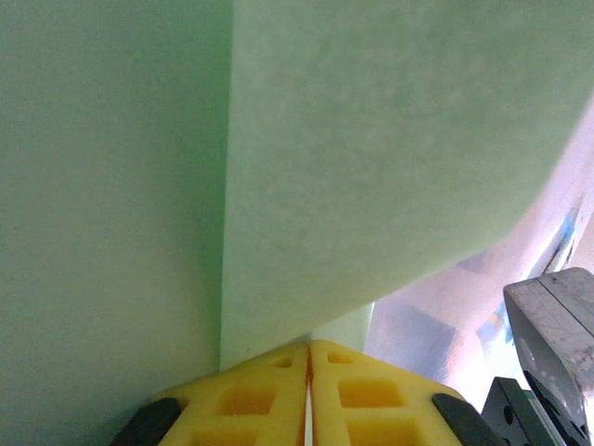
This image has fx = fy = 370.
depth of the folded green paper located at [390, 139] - 0.075m
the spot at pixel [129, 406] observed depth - 0.062m
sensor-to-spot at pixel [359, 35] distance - 0.062m
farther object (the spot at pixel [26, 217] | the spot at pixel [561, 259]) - the spot at pixel [561, 259]
